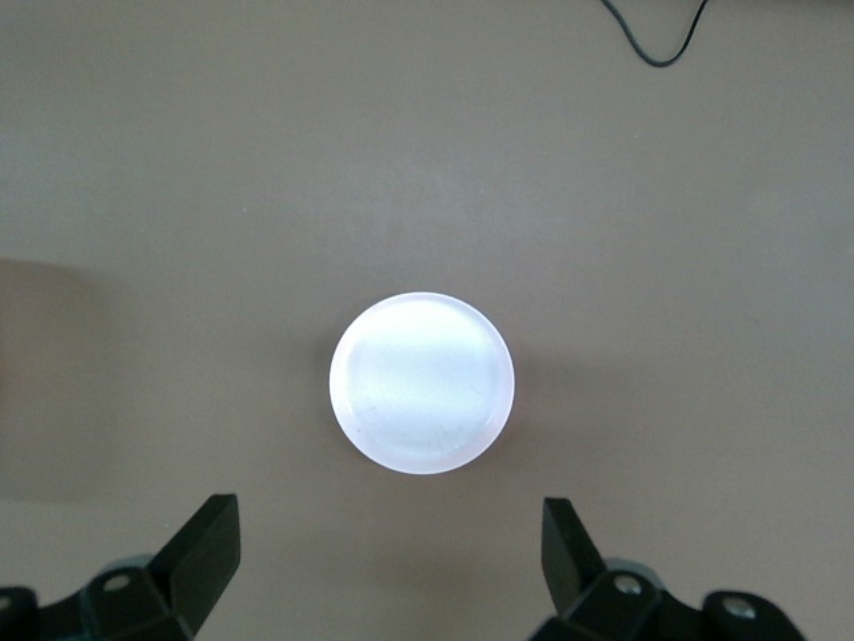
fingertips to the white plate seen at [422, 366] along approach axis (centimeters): 35.9
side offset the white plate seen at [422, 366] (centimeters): right 0.6
